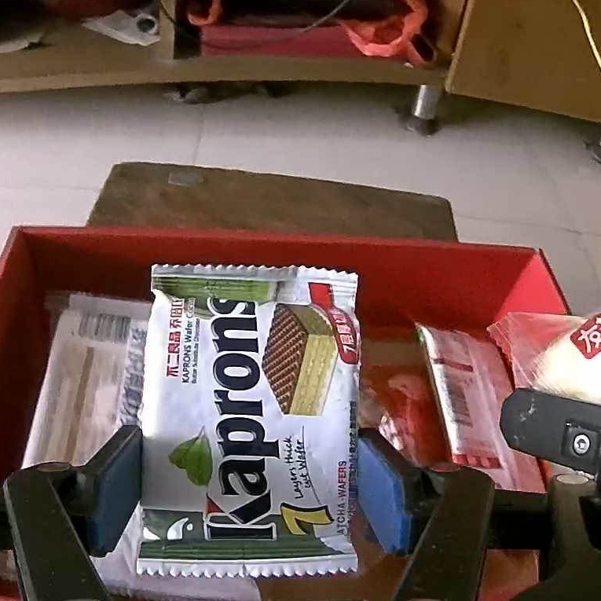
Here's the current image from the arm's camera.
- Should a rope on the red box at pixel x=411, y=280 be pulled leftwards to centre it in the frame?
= yes
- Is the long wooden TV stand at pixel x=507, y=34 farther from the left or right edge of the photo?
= left
